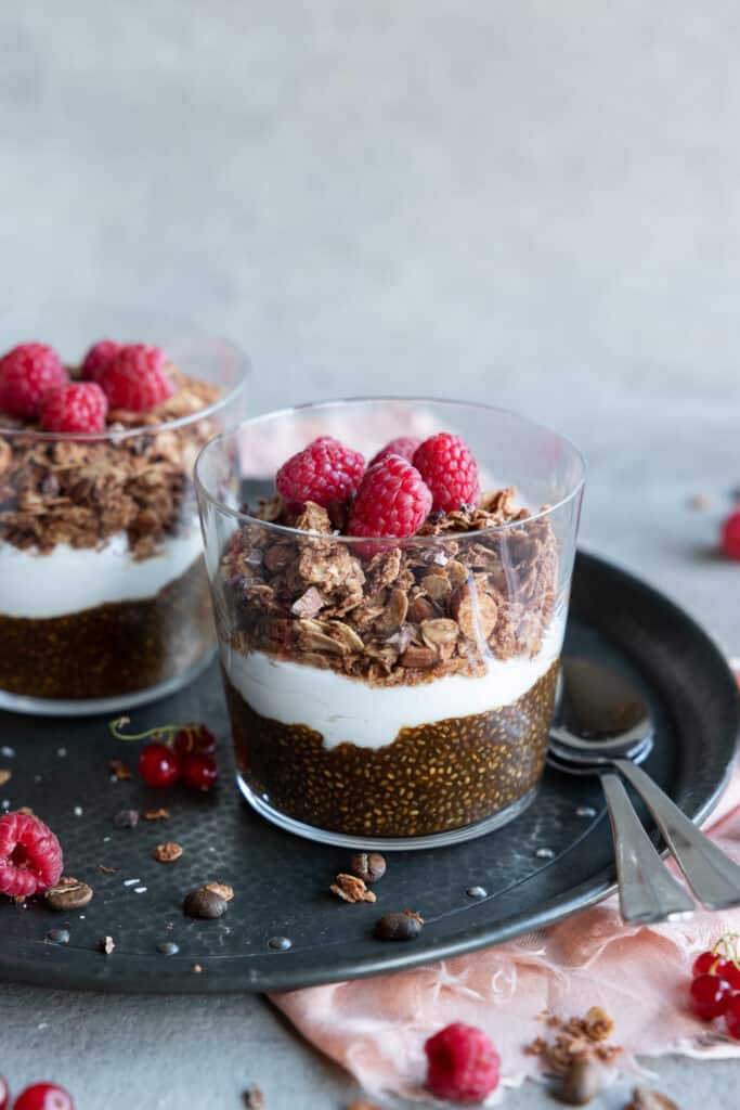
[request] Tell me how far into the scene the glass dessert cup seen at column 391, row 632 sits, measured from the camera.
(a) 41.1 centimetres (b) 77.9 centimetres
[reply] a
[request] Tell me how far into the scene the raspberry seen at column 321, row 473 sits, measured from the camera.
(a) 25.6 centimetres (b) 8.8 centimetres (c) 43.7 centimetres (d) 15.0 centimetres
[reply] c
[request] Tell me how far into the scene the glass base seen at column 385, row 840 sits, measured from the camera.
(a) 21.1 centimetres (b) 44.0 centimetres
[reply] b
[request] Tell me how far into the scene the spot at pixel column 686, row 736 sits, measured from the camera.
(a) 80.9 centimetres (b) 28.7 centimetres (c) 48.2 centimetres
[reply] c
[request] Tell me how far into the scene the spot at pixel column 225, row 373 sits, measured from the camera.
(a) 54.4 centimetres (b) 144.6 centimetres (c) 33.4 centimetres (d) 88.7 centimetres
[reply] a
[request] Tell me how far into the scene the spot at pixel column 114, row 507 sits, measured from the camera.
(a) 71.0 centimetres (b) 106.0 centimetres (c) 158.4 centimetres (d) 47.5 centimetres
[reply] d
